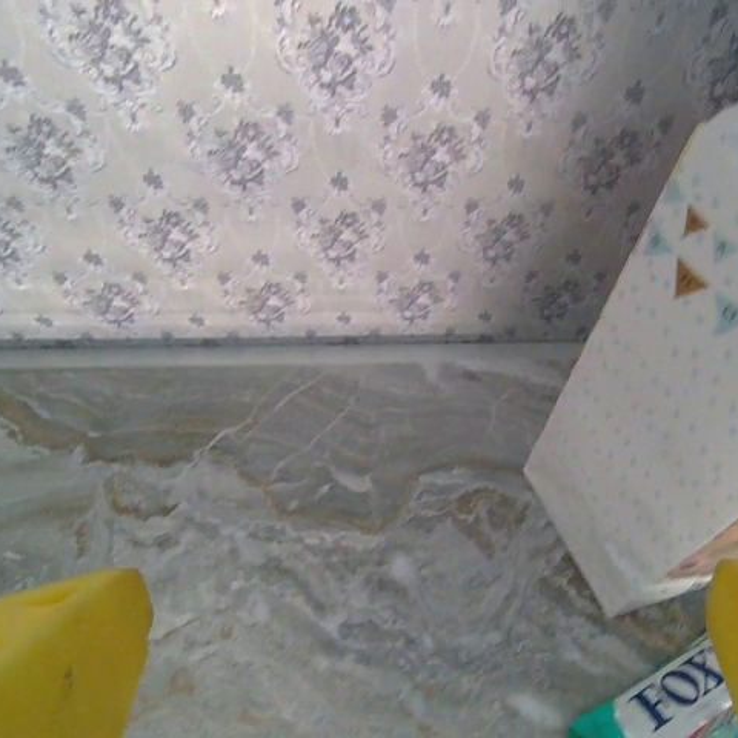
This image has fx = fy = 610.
Q: To drop the teal packet at pixel (x=683, y=700) out of the shot soonest, which way should the camera pan, right or left?
A: left
Q: If I pad the canvas so the teal packet at pixel (x=683, y=700) ends up centred, which side needs the extra padding, left or right?
A: right
Q: If we cropped this photo down to only its right half, would the paper bag at pixel (x=724, y=423) still be in it?
A: yes
